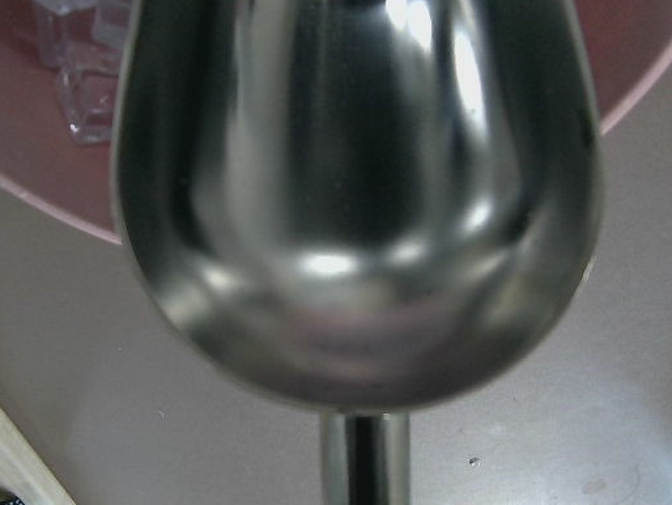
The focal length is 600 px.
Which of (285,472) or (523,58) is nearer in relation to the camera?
(523,58)

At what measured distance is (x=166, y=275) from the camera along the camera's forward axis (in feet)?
0.358

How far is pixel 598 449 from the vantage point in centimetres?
37.5

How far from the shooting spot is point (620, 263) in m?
0.292

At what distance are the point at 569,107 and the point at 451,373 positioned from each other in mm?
55

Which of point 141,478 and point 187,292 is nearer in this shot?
point 187,292

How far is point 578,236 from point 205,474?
33.5 centimetres

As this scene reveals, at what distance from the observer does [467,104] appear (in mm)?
104

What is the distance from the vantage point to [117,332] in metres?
0.314

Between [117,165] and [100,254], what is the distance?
0.189 m

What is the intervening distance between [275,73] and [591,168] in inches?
2.57

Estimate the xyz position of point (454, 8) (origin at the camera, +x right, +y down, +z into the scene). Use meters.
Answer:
(0.018, -0.038, 0.097)

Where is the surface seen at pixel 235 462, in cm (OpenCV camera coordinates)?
(-6.4, 13.4, 38.0)

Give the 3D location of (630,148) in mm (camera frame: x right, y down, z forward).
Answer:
(122, -43, 258)

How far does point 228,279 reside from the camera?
10.6 cm

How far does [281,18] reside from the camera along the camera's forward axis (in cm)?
9.2

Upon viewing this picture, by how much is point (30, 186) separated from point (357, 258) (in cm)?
9.8

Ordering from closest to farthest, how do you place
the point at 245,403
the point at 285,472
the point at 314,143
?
1. the point at 314,143
2. the point at 245,403
3. the point at 285,472

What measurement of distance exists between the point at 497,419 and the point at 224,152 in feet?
0.996

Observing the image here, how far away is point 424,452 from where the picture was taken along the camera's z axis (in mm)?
375

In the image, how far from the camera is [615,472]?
38.9cm

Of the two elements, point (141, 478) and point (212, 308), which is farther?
point (141, 478)

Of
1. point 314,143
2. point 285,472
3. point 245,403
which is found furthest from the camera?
point 285,472
